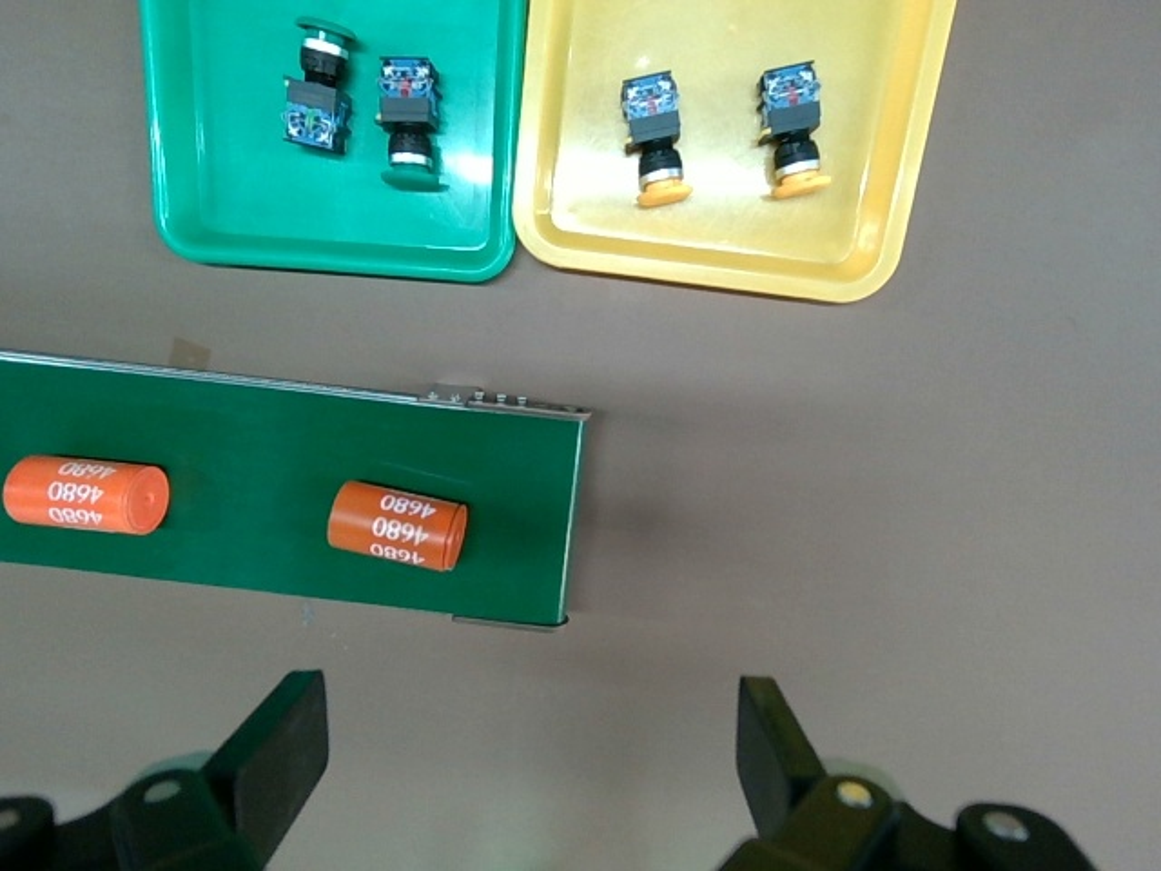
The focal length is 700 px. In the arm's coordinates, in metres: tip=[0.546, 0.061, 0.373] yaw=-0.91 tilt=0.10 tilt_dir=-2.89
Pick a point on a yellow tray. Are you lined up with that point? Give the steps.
Yellow tray: pixel (828, 245)
Spot straight below the gripper: (582, 432)
Error right in the image ≈ 0.175 m
Error up in the image ≈ 0.124 m
Image right, in the arm's axes = (cos(yaw), sin(yaw)) = (cos(-0.91), sin(-0.91)) = (0.614, -0.790)
Image up, in the arm's axes = (-sin(yaw), cos(yaw)) = (0.790, 0.614)
Move = error right × image right + error up × image up = 0.175 × (0.614, -0.790) + 0.124 × (0.790, 0.614) = (0.205, -0.062) m
Target = tip + move = (0.546, 0.061) + (0.205, -0.062) = (0.751, -0.001) m
Distance to move = √(0.205² + (-0.062)²) = 0.214 m
Lined up (within 0.02 m)? 0.214 ≥ 0.02, so no
